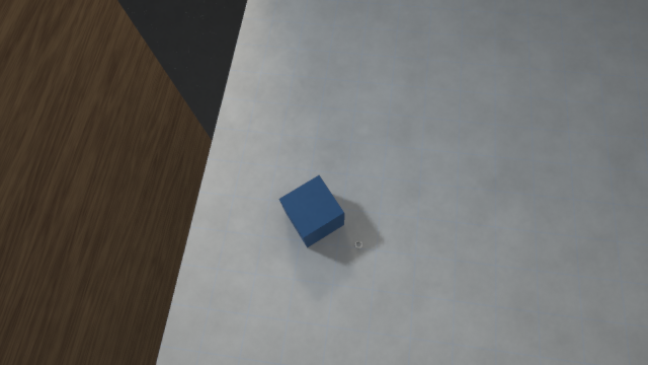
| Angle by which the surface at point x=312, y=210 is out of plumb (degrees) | 90 |
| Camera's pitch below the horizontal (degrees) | 70 |
